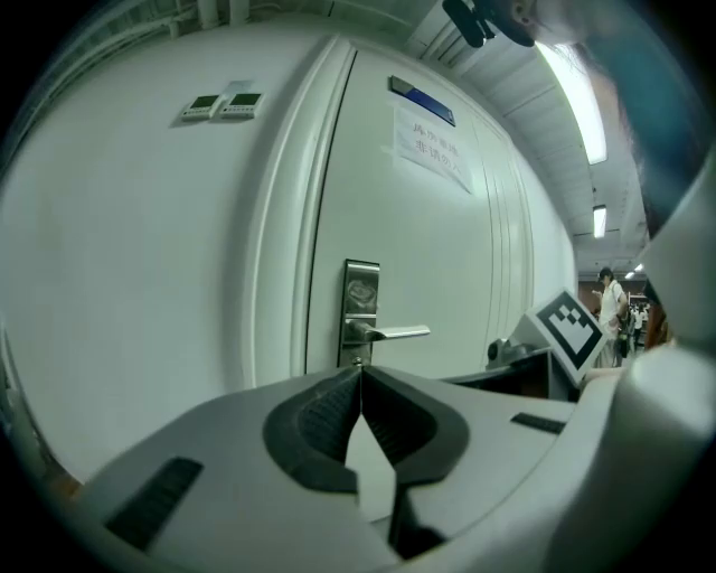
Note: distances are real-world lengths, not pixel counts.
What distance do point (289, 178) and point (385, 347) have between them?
0.378m

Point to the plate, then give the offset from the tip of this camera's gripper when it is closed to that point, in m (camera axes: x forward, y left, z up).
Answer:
[360,315], offset (0.204, 0.005, -0.002)

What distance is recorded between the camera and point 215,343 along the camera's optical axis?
0.758ft

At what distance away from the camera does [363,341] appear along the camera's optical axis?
1.032 ft

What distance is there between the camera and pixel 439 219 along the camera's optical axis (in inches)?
15.47

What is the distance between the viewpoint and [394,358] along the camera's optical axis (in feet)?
1.150

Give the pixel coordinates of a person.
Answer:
(612, 303)

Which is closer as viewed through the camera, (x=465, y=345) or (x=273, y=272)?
(x=273, y=272)

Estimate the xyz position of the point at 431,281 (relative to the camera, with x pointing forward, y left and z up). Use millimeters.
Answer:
(383, -171, 10)

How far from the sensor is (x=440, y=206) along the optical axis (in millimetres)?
395

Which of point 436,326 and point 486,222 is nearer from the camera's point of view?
point 436,326

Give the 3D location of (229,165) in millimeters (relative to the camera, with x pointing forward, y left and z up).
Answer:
(231, 244, 229)

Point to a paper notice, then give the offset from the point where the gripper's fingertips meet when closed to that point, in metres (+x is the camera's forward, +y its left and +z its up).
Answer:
[431,147], offset (0.279, -0.202, 0.459)

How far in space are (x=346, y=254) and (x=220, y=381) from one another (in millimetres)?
333

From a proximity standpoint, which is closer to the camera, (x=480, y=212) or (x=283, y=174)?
(x=283, y=174)

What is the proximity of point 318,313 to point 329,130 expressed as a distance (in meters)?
0.397

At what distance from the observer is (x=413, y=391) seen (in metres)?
0.071

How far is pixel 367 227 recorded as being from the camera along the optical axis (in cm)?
32.5

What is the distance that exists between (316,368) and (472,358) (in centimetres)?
48.0

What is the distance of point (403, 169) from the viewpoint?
0.355 metres
